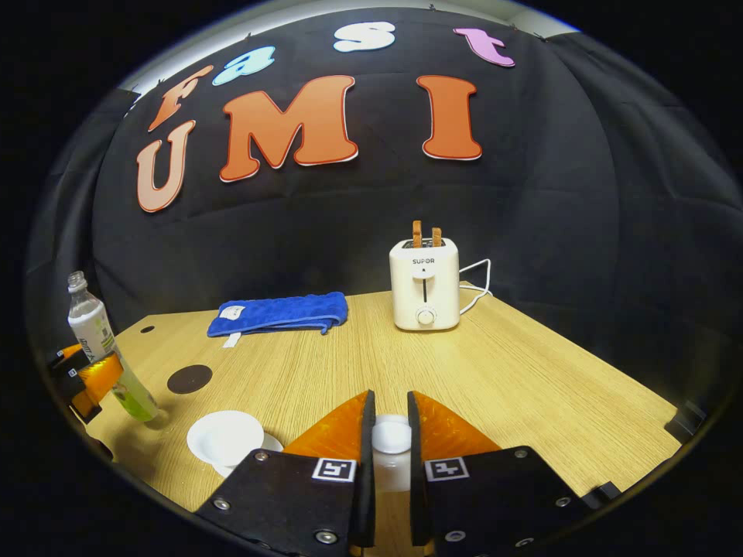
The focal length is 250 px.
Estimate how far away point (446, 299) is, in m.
0.435
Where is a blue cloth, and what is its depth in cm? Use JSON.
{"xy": [301, 312], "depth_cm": 54.8}
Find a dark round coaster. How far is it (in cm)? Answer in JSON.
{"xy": [190, 377], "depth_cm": 31.0}
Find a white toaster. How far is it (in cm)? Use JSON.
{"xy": [421, 265], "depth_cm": 42.2}
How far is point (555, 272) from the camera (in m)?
0.583
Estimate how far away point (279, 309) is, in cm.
57.2
